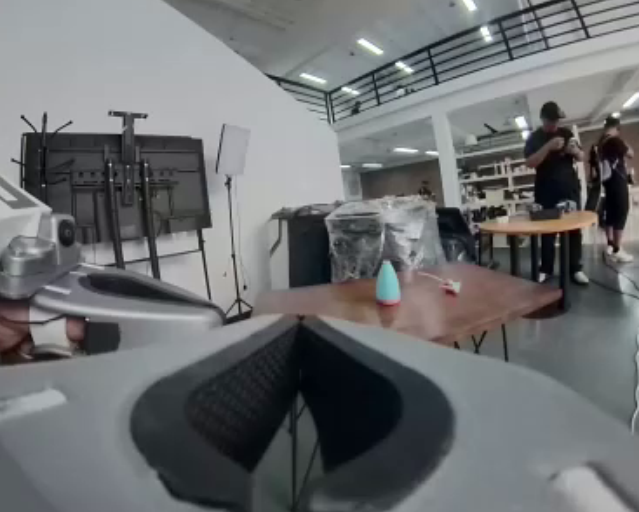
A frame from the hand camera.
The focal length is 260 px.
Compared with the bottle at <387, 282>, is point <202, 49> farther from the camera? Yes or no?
Yes
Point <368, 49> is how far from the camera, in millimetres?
Around 4710 millimetres
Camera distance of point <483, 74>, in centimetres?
Around 291.3 centimetres
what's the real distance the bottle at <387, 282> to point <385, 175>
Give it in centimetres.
Around 559.4 centimetres
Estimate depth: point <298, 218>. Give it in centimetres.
Around 200.9 centimetres
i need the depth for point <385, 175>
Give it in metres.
Around 5.957 metres
